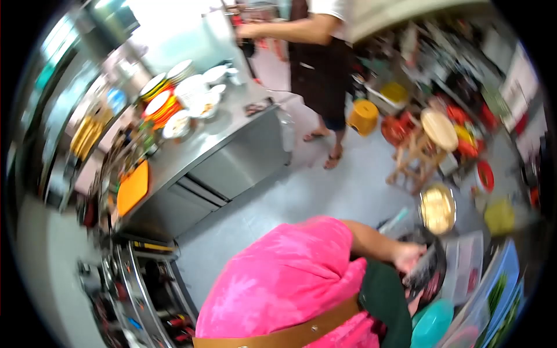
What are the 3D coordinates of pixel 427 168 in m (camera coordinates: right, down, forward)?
(1.122, -0.065, 1.023)

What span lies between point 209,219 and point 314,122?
1.295m

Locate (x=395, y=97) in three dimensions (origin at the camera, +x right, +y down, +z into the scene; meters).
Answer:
(1.359, -0.943, 1.643)

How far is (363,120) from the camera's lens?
131.5cm

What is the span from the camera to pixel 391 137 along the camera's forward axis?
1.379m

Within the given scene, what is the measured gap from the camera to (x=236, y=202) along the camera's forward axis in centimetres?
151.5

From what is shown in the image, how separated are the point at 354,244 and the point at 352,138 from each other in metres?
1.368

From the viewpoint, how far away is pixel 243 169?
152.5cm

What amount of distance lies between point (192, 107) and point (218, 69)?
309mm

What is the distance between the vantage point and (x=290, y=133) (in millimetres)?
1125

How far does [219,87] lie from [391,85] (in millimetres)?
1838

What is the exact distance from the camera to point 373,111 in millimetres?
1284

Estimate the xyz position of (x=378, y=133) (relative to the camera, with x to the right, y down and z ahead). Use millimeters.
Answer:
(932, -415, 1487)

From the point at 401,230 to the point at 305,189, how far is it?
1.009m

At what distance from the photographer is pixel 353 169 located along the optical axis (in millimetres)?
1443

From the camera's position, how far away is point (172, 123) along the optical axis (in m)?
0.896

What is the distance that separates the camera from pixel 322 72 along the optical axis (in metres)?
0.789

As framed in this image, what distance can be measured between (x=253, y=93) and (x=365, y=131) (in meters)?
1.013
